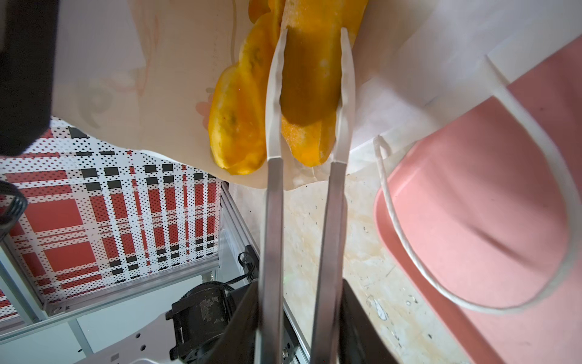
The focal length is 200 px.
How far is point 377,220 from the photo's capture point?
164 mm

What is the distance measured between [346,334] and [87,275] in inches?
28.47

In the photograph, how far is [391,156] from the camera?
0.161 m

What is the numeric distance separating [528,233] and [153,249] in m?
0.720

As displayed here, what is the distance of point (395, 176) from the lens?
0.152 metres

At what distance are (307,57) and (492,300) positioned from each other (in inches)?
6.59

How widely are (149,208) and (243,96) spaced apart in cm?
53.4

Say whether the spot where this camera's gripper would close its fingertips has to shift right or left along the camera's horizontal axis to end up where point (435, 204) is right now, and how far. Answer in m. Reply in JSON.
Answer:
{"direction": "right", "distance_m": 0.096}

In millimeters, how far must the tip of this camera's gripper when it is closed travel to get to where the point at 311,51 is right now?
116

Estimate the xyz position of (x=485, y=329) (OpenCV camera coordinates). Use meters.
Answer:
(0.114, 0.085, 0.122)

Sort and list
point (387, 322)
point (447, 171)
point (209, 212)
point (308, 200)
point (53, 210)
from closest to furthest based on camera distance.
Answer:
point (447, 171) < point (387, 322) < point (308, 200) < point (53, 210) < point (209, 212)

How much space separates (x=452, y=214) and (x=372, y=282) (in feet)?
0.312

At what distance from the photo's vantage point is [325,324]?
6.6cm

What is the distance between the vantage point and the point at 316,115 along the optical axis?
0.113 metres

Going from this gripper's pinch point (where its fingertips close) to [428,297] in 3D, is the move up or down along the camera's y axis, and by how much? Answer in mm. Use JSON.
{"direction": "down", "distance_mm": 25}

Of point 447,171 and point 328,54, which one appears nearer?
point 328,54

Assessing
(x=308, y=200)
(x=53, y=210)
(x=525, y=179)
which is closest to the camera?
(x=525, y=179)

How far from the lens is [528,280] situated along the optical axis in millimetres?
105

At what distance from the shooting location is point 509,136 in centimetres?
10.5

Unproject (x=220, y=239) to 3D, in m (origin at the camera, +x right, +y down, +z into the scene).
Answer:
(-0.239, 0.184, 0.654)

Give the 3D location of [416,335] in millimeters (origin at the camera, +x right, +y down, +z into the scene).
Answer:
(96, 116, 160)

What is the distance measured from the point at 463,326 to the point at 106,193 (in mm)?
612

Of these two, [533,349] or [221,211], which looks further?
[221,211]

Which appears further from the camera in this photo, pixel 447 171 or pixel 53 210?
pixel 53 210

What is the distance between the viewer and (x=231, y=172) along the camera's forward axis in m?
0.124

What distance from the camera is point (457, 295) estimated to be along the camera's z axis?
0.432 ft

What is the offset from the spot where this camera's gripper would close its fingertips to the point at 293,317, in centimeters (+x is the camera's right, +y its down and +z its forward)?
(-0.1, 15.3, 22.5)
